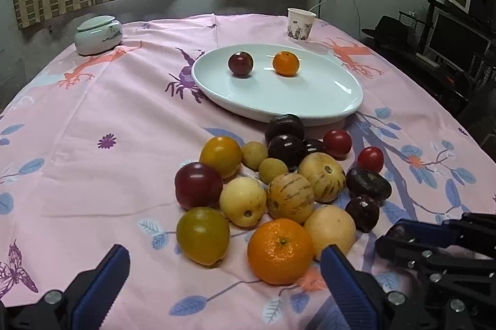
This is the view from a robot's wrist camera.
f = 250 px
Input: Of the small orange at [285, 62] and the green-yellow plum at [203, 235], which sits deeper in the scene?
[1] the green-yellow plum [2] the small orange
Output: 2
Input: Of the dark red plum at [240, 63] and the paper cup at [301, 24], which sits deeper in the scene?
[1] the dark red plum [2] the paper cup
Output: 2
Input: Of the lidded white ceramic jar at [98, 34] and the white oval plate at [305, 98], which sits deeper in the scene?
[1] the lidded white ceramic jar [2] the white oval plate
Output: 1
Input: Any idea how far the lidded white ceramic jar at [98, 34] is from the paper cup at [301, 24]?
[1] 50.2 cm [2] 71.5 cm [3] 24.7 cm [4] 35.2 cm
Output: 1
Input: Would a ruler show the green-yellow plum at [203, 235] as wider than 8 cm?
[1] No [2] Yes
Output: 1
